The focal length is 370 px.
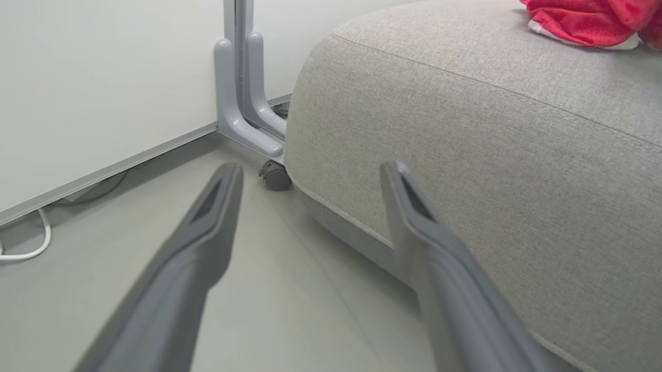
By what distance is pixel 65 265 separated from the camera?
0.52 meters

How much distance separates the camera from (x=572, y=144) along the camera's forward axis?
0.30 m

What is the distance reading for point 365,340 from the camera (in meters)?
0.50

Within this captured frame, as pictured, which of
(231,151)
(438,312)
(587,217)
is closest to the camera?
(438,312)

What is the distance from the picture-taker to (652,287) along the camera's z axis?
0.29 metres

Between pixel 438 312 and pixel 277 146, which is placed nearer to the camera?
pixel 438 312

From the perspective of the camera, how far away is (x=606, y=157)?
0.943ft

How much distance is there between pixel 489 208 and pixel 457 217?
3.5 cm

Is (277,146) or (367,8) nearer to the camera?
(277,146)

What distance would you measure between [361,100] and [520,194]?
0.18 meters

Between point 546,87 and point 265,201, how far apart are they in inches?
19.28

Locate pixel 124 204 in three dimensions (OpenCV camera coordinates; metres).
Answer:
(-0.354, 0.032, 0.627)

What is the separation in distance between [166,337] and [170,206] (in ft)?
2.06

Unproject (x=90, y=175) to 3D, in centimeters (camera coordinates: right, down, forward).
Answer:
(-37.3, -1.6, 55.8)

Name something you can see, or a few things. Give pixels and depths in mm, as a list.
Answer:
- grey seat (518,134): 318 mm

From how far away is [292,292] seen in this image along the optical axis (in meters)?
0.54

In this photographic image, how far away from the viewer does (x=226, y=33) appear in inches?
25.03

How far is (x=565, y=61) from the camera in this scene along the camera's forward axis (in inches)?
13.28
